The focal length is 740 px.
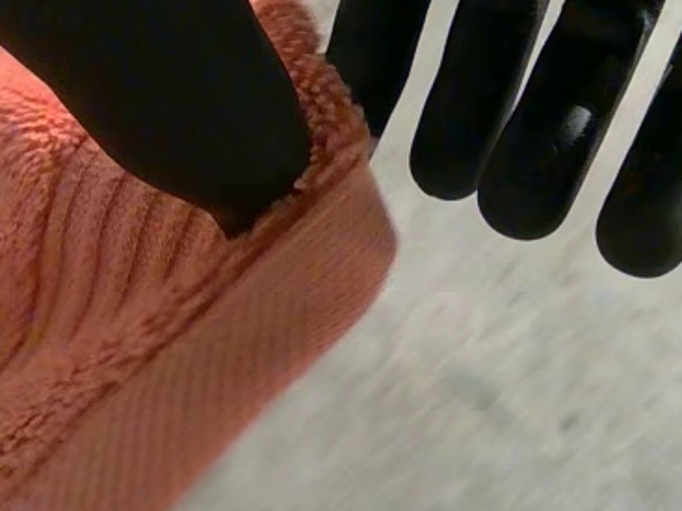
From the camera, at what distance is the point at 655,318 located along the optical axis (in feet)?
1.79

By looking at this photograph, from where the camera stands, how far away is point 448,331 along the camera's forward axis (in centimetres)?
53.6

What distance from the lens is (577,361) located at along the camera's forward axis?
53.1 centimetres

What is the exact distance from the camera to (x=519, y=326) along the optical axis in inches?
21.24

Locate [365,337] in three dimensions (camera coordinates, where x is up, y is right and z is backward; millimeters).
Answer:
(-59, 19, -533)

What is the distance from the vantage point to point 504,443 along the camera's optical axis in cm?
50.9

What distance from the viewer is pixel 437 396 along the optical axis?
51.9 centimetres

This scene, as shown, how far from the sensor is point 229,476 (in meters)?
0.50

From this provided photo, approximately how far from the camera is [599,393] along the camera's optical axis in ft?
1.72

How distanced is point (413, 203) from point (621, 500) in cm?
26.6

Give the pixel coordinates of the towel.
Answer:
(52, 372)

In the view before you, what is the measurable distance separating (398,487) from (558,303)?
0.597 feet

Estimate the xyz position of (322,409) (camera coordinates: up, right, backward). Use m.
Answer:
(-0.107, -0.012, -0.514)
